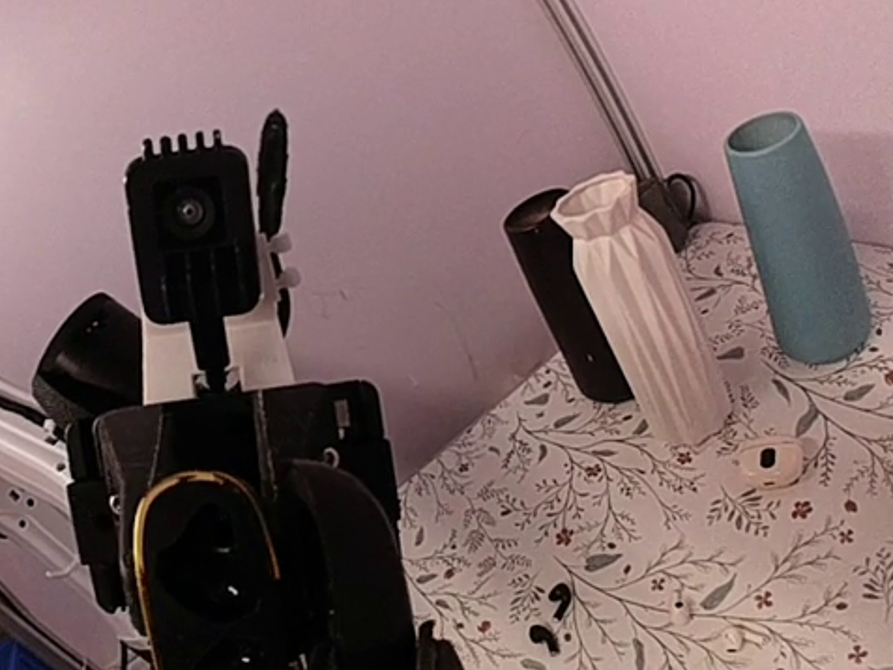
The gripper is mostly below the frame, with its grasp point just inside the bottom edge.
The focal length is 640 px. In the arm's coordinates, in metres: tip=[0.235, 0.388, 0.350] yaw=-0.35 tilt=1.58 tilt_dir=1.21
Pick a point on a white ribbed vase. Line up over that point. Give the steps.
White ribbed vase: pixel (626, 268)
Where the gripper would land: (385, 667)
Gap right in the image ≈ 0.127 m
Gap up in the image ≈ 0.358 m
Image right, in the arm's axes = (cos(yaw), sin(yaw)) = (cos(-0.35), sin(-0.35)) = (0.939, -0.343)
Image up, in the arm's axes = (-sin(yaw), cos(yaw)) = (0.343, 0.939)
Move = gap right × image right + gap up × image up = 0.127 × (0.939, -0.343) + 0.358 × (0.343, 0.939) = (0.242, 0.293) m
Target = tip + move = (0.235, 0.388) + (0.242, 0.293) = (0.477, 0.681) m
Length of the move = √(0.242² + 0.293²) = 0.380 m
Already lined up (within 0.02 m)? 0.380 ≥ 0.02, so no
